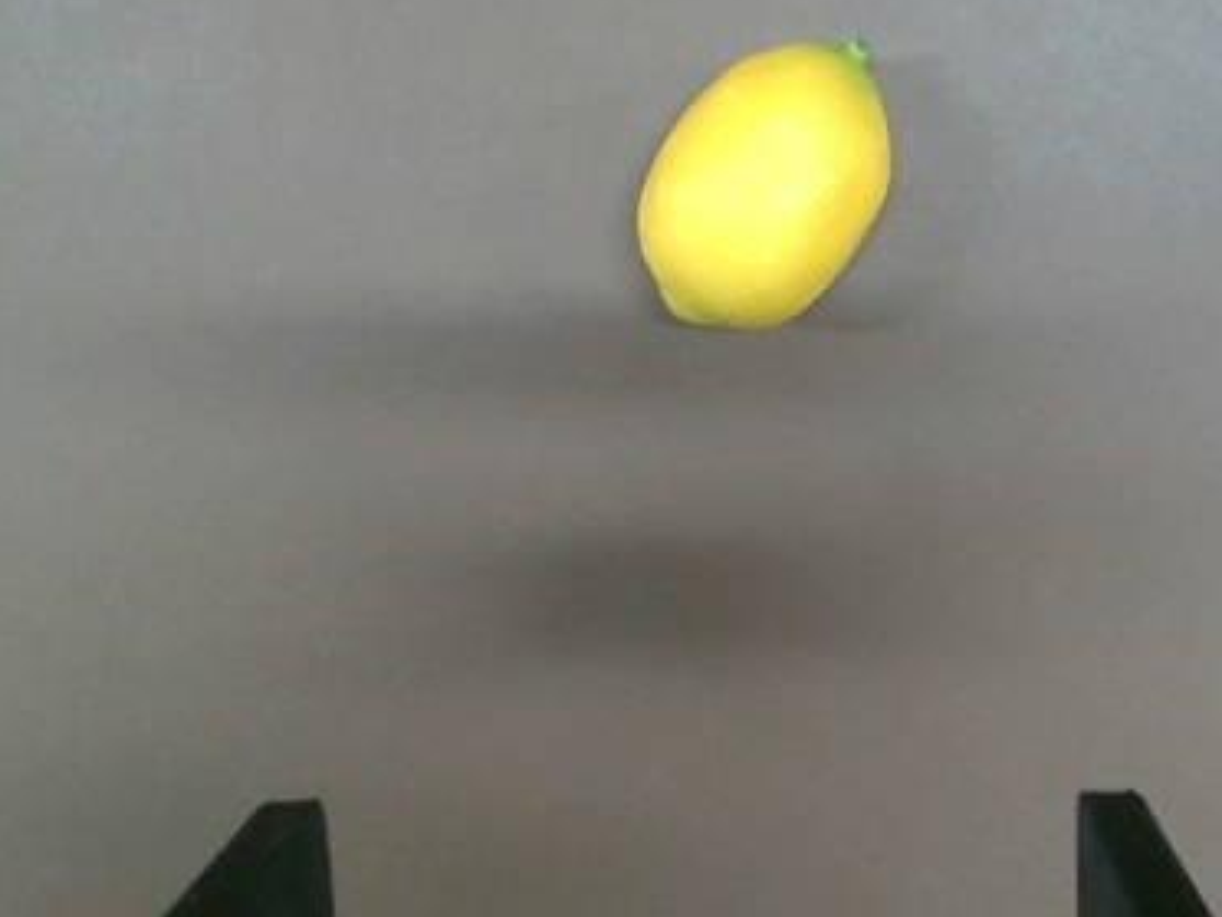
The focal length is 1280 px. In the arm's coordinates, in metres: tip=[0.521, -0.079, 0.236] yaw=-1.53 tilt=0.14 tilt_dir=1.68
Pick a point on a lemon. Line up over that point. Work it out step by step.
Lemon: at (770, 175)
Spot straight below the gripper: (855, 440)
Offset right in the picture ≈ -0.018 m
Offset up in the picture ≈ 0.082 m
Picture right, in the arm's axes = (cos(yaw), sin(yaw)) = (cos(-1.53), sin(-1.53)) = (0.041, -0.999)
Picture up, in the arm's axes = (-sin(yaw), cos(yaw)) = (0.999, 0.041)
Move = offset right × picture right + offset up × picture up = -0.018 × (0.041, -0.999) + 0.082 × (0.999, 0.041) = (0.081, 0.021) m
Target = tip + move = (0.521, -0.079) + (0.081, 0.021) = (0.602, -0.058) m
Length of the move = √(0.081² + 0.021²) = 0.084 m
Lined up already (within 0.02 m)? 0.084 ≥ 0.02, so no
